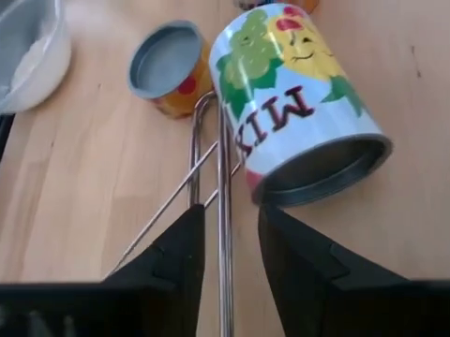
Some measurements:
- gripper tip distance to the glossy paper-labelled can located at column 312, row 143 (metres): 0.04
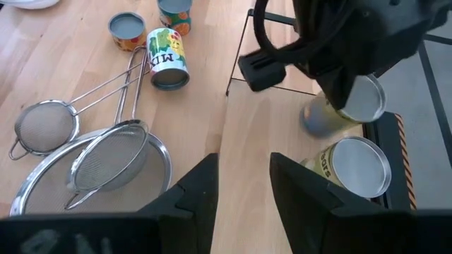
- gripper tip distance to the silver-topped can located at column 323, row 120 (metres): 0.23
